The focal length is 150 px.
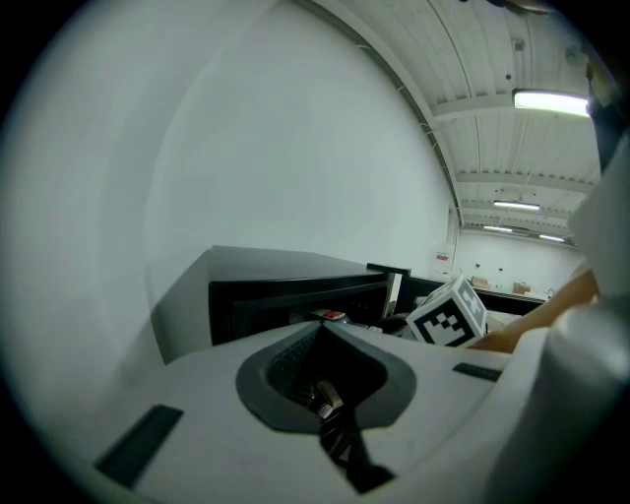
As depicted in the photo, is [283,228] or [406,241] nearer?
[283,228]

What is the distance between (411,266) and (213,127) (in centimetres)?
176.6

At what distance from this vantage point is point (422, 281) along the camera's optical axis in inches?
11.22

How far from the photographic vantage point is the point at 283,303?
164mm

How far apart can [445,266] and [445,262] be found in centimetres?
6.1

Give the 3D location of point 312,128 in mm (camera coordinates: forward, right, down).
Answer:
(521, -23, -513)

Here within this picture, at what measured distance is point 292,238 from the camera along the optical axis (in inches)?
21.81

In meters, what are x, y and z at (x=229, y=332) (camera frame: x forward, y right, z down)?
(0.127, -0.090, 0.084)

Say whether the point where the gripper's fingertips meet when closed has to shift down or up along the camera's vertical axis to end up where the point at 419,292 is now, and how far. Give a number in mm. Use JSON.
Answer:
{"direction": "down", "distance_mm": 43}

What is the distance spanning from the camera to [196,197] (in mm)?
340

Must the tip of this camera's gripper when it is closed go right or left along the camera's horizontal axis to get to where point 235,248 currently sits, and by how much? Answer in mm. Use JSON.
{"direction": "left", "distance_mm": 243}

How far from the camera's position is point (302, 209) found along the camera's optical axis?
0.560 m

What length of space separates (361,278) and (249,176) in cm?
44.4

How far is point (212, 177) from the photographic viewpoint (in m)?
0.355

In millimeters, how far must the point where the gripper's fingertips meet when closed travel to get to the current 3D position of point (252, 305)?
82

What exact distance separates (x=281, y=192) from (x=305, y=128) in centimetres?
30.2

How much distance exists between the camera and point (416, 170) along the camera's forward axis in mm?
1236

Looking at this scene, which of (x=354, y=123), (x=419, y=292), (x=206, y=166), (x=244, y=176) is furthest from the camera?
(x=354, y=123)

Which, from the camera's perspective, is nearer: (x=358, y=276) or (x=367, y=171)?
(x=358, y=276)

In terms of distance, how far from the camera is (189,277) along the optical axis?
14.05 inches

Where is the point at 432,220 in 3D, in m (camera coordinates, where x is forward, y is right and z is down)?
(1.720, 1.567, -0.417)

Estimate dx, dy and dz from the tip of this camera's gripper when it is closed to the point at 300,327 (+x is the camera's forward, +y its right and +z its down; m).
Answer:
(-0.012, -0.020, 0.001)

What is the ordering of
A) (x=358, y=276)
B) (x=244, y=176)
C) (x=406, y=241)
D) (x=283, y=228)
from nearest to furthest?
(x=358, y=276) → (x=244, y=176) → (x=283, y=228) → (x=406, y=241)

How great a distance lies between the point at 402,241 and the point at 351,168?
2.588ft

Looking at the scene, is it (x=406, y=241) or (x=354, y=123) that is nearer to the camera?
(x=354, y=123)

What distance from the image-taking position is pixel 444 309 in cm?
12.1

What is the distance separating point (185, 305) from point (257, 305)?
41.7 cm
